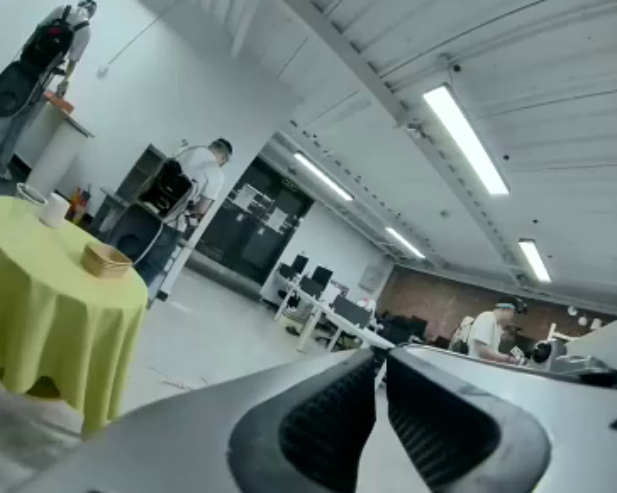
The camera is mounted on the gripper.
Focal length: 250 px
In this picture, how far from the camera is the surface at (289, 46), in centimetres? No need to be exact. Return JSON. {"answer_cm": 128}
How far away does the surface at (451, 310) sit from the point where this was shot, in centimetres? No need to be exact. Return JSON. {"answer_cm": 263}
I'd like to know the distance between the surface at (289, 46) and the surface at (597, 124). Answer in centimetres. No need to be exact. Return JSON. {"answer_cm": 161}
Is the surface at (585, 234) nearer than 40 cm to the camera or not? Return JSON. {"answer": false}
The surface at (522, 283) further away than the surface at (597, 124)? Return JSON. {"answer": true}
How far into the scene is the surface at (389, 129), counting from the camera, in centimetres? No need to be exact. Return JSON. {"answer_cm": 149}
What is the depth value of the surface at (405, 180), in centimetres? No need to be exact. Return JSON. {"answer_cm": 195}
